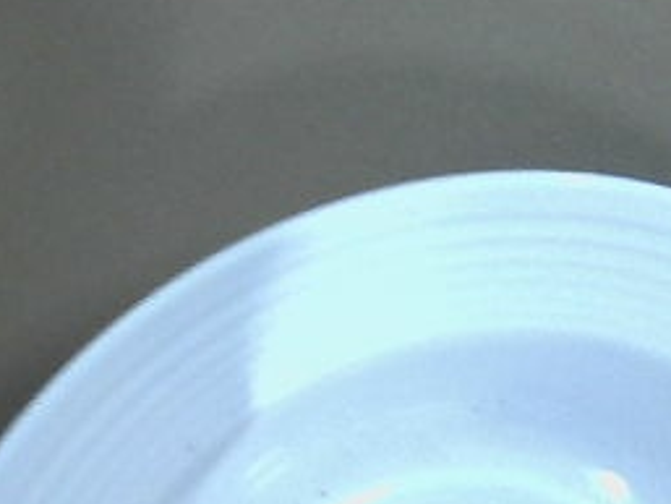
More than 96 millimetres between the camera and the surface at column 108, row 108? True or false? True.
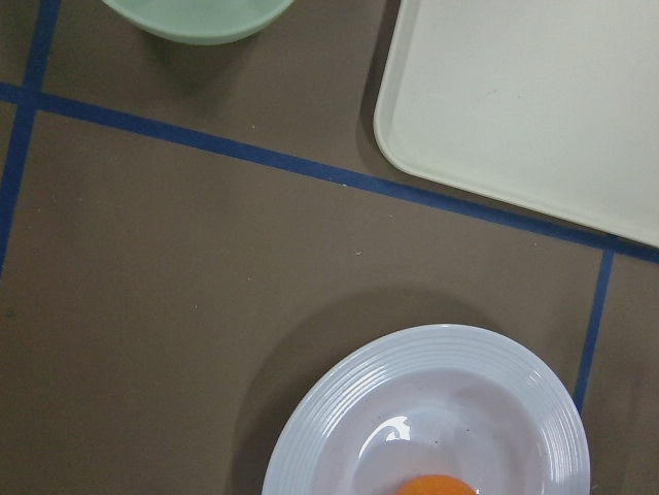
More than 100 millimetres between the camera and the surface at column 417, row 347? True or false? True.
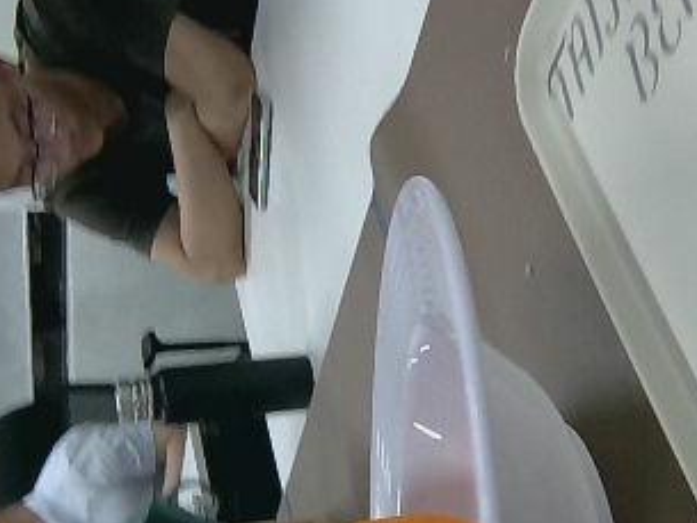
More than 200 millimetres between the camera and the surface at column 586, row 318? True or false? True.
